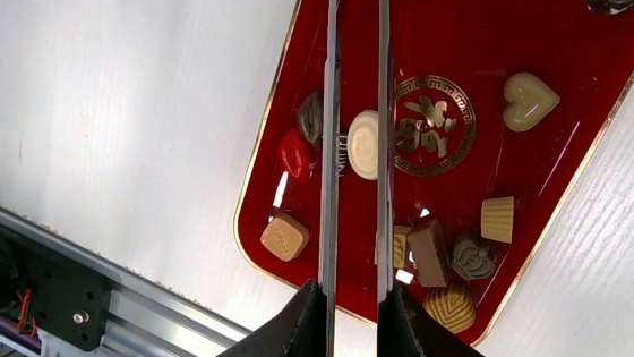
- side offset from the fingertips to the tray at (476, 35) (cm): 6.0 right
- side offset from the fingertips to the tan square (cm): 4.7 left
- the whitish heart left/right from fingers (cm): 8.4 right
